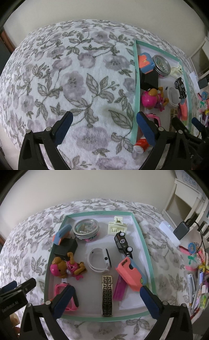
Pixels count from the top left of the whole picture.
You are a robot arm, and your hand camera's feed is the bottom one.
Before I do anything, I need to know how wide the black-and-gold patterned bar at (107, 295) is. I need it in mm. Tell me briefly.
Approximately 20 mm.
Give the depth of the magenta strip at (119, 291) relative to the camera. I need it in mm. Tell me briefly.
Roughly 152 mm.
Tell me how far into the scene the teal-rimmed tray at (146, 250) sits, measured from the camera. I need it in mm. Tell me briefly.
Looks like 174 mm.
